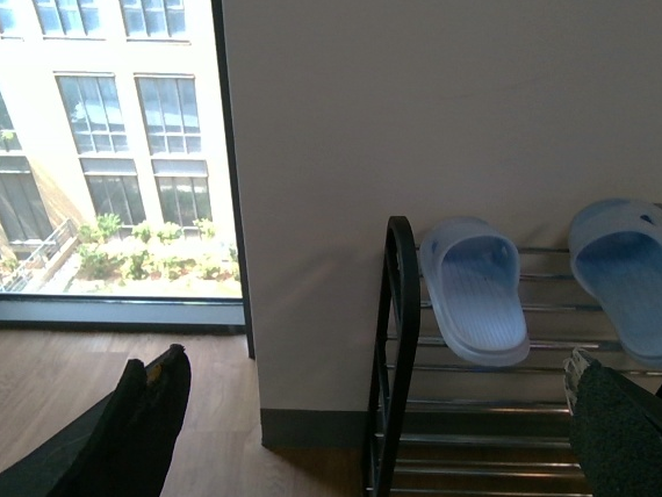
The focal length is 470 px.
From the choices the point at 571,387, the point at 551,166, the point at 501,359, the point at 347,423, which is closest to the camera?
the point at 571,387

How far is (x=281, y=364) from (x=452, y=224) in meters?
0.342

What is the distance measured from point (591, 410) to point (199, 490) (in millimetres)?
865

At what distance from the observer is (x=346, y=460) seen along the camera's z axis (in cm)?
85.0

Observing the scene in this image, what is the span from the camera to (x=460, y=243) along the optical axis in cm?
49.4

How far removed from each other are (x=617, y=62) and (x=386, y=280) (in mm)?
327

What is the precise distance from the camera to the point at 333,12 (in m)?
0.442

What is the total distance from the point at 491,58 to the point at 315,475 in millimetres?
726

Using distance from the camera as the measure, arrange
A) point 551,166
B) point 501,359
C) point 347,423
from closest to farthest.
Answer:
point 501,359, point 551,166, point 347,423

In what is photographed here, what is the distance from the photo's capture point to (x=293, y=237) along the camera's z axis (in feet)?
1.884

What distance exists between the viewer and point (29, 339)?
3.904ft

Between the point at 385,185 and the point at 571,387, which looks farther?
the point at 385,185

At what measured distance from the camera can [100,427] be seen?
0.231 ft

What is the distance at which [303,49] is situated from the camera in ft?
1.510

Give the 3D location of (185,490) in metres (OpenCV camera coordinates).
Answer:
(-0.257, 0.428, 0.800)

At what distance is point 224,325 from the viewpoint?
1.196m

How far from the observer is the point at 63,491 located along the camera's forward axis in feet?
0.194

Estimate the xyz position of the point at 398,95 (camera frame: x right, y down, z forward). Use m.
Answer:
(0.070, -0.157, 0.482)

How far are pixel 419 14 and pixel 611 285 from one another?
1.076 feet

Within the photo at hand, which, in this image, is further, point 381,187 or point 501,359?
point 381,187

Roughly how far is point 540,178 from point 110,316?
111.0 centimetres

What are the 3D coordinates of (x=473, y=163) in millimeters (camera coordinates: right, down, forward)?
(158, -95, 518)

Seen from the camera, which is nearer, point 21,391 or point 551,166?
point 551,166
